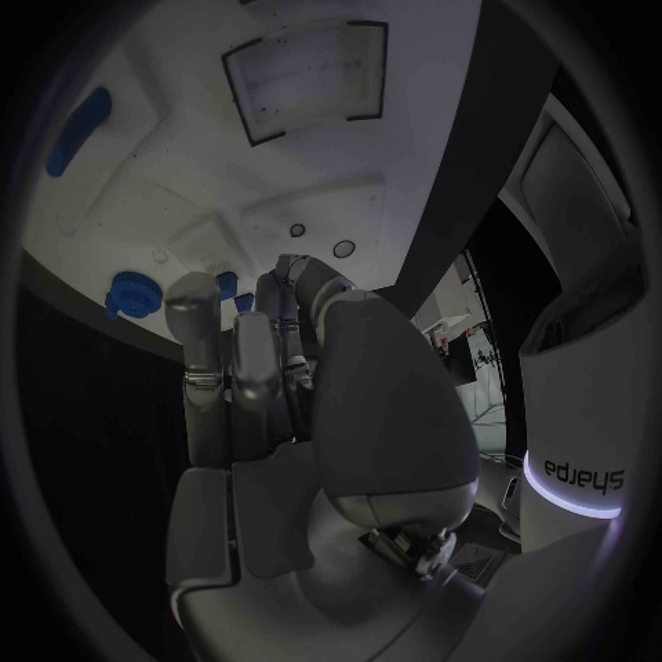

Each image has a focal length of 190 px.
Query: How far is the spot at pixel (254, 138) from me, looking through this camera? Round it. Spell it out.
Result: three inches
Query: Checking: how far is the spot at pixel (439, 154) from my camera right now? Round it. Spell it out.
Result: four inches
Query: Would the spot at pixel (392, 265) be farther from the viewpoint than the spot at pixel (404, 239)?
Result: yes
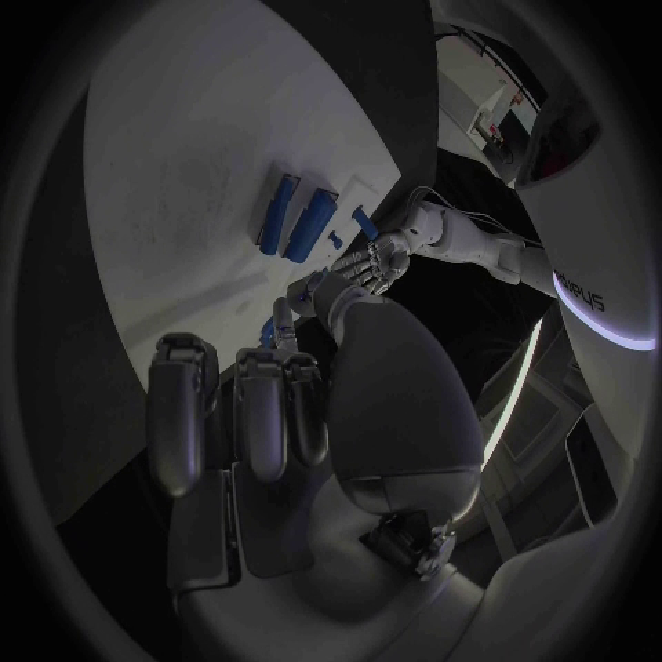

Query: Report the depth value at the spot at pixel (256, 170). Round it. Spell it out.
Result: four inches
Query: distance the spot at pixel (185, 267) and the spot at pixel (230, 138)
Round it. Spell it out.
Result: three inches
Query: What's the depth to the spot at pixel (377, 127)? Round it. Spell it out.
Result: six inches
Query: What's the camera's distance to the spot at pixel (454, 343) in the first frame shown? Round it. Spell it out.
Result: fifty-seven inches
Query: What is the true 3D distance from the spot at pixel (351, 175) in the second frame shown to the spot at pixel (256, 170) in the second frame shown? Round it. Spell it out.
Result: six inches
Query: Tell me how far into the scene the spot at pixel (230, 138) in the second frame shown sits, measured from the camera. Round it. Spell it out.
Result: three inches
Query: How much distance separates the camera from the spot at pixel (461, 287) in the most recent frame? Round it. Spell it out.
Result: thirty-eight inches
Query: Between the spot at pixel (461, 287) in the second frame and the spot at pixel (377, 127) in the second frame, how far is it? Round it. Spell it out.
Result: forty-four inches
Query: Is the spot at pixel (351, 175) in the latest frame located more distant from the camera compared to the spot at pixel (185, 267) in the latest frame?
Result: yes
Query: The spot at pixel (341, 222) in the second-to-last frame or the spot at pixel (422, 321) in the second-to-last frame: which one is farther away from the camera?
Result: the spot at pixel (422, 321) in the second-to-last frame
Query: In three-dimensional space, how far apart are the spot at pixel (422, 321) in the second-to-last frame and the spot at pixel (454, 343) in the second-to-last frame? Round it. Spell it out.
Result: fourteen inches
